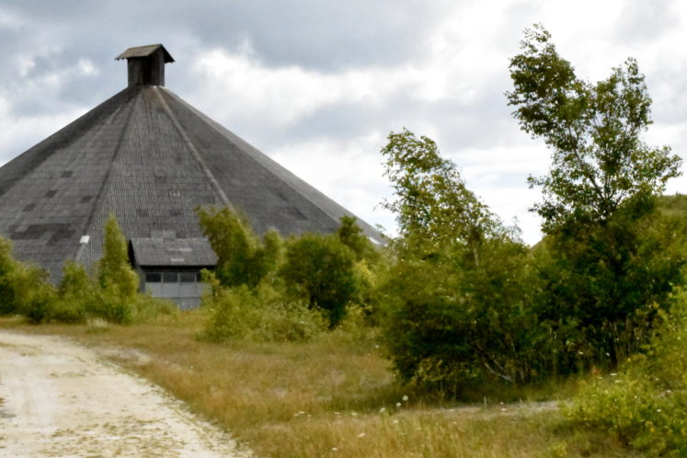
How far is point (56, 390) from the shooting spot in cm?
1751

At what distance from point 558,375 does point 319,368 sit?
682 cm

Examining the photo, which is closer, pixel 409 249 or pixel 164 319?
pixel 409 249

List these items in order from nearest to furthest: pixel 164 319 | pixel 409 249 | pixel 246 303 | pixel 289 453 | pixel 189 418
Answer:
pixel 289 453 → pixel 189 418 → pixel 409 249 → pixel 246 303 → pixel 164 319

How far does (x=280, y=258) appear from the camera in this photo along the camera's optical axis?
4793 cm

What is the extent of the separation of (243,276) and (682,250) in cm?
3263

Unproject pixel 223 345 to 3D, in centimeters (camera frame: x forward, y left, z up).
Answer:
(2763, 431, -416)

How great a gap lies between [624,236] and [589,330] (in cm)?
217

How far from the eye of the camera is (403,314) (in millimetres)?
15256

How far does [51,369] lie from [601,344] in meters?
14.7

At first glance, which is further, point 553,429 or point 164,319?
point 164,319

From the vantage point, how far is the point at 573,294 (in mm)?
16573

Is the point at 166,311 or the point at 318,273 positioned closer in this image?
the point at 318,273

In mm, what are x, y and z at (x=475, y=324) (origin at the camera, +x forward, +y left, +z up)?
(15207, -2553, -1854)

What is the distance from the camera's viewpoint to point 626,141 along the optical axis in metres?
17.2

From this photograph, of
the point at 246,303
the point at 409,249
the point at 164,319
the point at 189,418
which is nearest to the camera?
the point at 189,418

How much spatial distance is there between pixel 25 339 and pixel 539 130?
964 inches

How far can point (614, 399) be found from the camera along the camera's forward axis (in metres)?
11.0

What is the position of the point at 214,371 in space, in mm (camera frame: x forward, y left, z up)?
(20247, 3379, -3729)

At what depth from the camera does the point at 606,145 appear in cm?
1715

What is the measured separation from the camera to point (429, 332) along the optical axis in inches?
601

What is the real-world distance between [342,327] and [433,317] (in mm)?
16949

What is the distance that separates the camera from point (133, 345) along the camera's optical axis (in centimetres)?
2906
